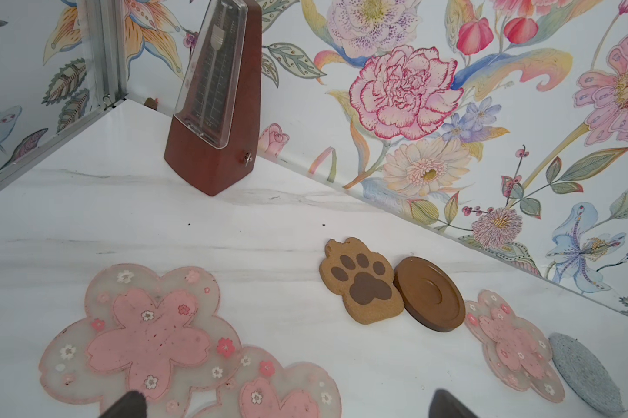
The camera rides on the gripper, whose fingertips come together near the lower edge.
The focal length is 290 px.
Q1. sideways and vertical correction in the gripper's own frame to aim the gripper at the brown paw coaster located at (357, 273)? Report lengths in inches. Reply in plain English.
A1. To center the brown paw coaster located at (357, 273) on the tool axis, the gripper moves 3.8 in to the right and 4.9 in down.

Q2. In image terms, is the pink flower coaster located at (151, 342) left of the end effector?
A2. yes

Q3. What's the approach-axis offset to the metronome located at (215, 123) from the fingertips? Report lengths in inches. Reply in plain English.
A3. To be level with the metronome located at (215, 123), the gripper must still advance 12.3 in.

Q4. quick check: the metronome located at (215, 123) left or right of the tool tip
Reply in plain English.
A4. The side of the gripper that the metronome located at (215, 123) is on is the left.

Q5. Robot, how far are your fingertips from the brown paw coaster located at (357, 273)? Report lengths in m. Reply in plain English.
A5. The gap between the jaw tips and the brown paw coaster located at (357, 273) is about 0.314 m.

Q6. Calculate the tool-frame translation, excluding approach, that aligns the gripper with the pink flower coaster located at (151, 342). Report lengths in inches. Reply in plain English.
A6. The sideways and vertical offset from the gripper's axis to the pink flower coaster located at (151, 342) is 4.7 in to the left and 4.1 in down.

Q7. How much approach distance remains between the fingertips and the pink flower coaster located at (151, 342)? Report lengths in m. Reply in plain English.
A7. The along-axis distance from the fingertips to the pink flower coaster located at (151, 342) works out to 0.136 m.

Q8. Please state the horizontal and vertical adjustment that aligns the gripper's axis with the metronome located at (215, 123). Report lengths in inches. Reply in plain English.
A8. The sideways and vertical offset from the gripper's axis to the metronome located at (215, 123) is 3.2 in to the left and 1.9 in up.

